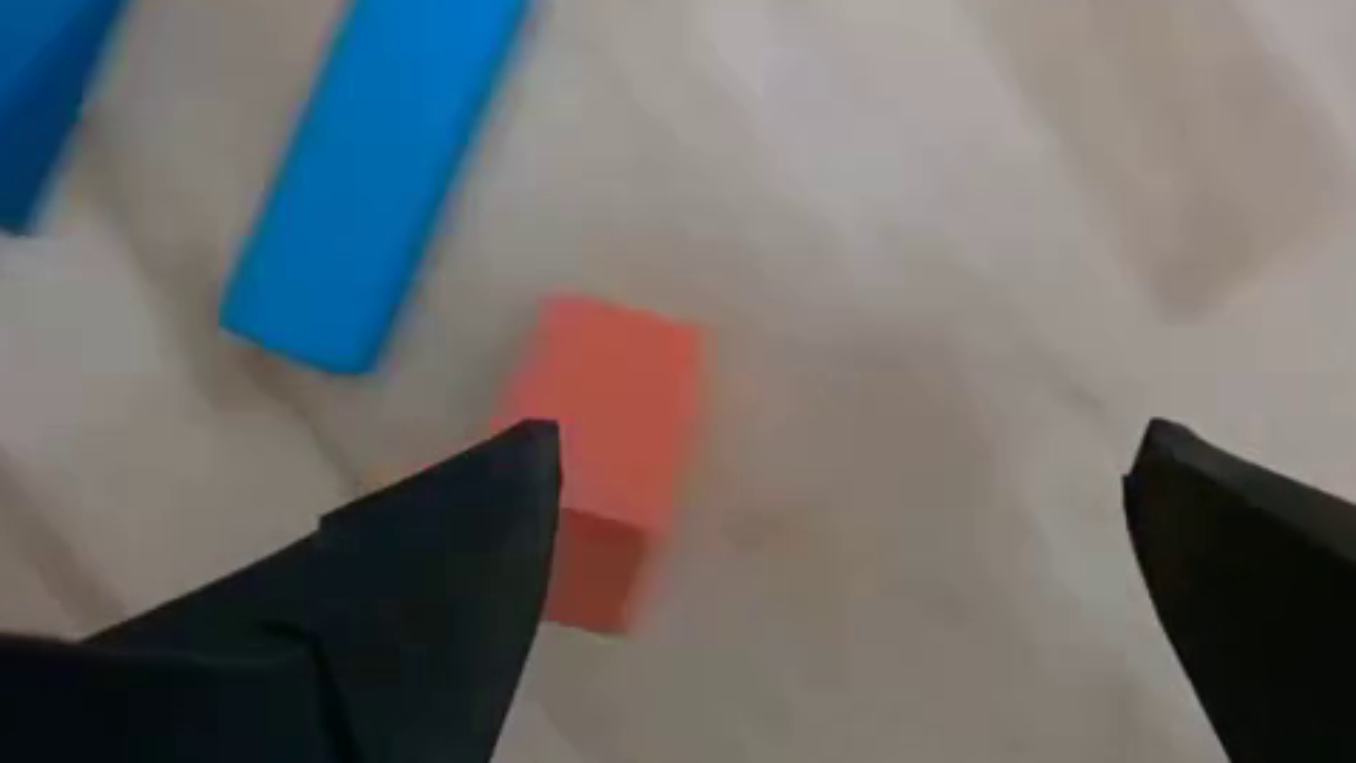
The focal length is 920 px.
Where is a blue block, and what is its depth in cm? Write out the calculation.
Pixel: (412, 66)
Edges: (303, 114), (450, 176)
Size in the image = √((450 - 303)² + (176 - 114)²) = 160 px
True size ≈ 2.5 cm
Depth = focal length × true size / size in the image = 920 × 2.5 / 160 = 14.4 cm
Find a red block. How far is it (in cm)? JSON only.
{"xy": [608, 375], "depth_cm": 14.9}
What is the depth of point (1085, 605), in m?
0.180
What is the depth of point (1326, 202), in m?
0.182
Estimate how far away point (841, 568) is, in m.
0.175
